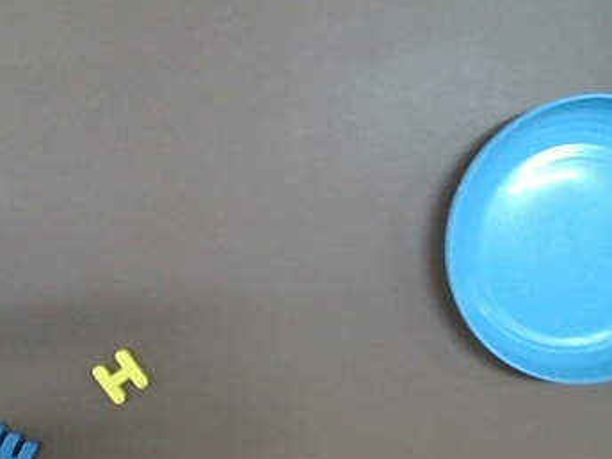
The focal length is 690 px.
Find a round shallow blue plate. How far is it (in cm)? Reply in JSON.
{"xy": [589, 226], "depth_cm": 48.2}
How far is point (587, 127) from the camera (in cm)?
46.8
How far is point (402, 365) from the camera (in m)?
0.500
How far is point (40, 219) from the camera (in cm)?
47.8
